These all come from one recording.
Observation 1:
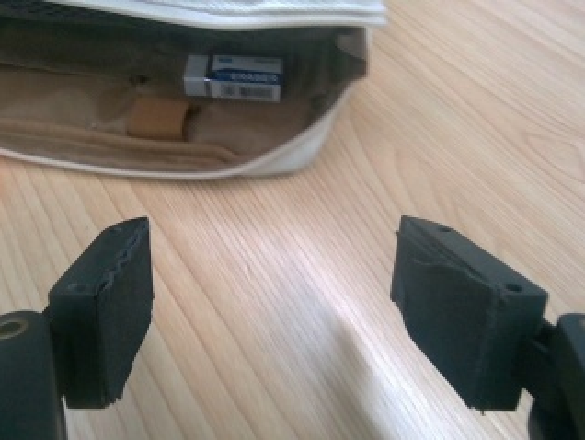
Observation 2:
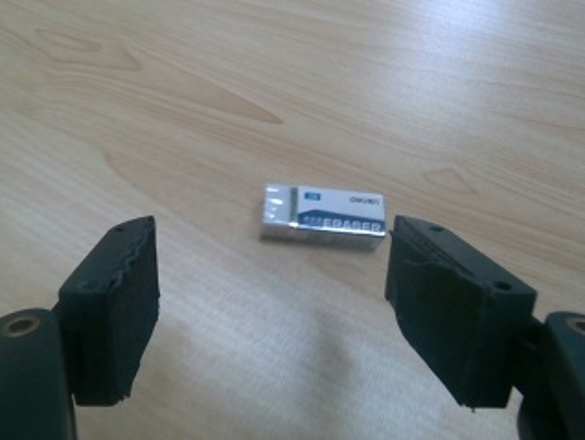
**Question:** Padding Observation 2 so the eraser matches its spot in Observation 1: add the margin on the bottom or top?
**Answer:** Bottom.

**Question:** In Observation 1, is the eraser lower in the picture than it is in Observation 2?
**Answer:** No.

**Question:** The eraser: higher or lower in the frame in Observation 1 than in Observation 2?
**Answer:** Higher.

